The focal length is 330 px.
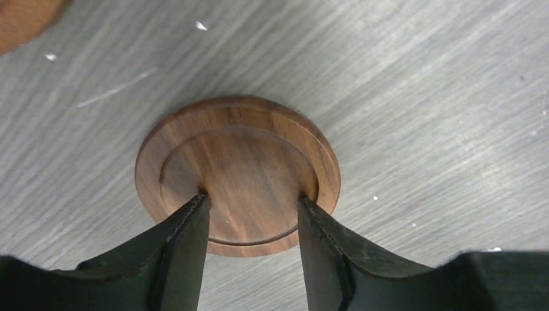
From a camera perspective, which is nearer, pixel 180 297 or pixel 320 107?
pixel 180 297

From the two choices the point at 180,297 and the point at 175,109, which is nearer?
the point at 180,297

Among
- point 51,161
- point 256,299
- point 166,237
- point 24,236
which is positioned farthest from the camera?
point 256,299

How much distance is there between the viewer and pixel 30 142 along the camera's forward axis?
134 millimetres

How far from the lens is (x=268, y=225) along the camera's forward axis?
159 millimetres

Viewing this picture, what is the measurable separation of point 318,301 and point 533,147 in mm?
116

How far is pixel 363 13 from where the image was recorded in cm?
11.0

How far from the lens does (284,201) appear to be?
0.150 metres

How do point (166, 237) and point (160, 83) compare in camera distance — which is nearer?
point (166, 237)

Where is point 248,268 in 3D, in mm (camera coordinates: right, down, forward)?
(-15, 65, 189)

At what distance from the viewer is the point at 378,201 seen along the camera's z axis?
161 millimetres

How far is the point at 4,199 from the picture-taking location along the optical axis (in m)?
0.153

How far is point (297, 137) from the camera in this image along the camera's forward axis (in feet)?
0.428

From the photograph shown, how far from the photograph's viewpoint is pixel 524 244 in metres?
0.182

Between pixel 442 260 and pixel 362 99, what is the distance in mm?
118

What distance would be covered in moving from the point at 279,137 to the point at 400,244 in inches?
3.89

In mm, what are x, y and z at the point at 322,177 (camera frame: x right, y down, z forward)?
(20, 9, 142)

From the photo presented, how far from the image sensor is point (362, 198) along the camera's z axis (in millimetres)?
159

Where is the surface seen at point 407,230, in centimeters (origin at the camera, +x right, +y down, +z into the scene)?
(6.9, 3.9, 17.3)

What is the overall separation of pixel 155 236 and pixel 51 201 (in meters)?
0.097

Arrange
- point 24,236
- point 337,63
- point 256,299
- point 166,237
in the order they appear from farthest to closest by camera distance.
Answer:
point 256,299, point 24,236, point 337,63, point 166,237

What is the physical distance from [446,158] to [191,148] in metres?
0.109

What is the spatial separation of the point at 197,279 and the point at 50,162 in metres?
0.086
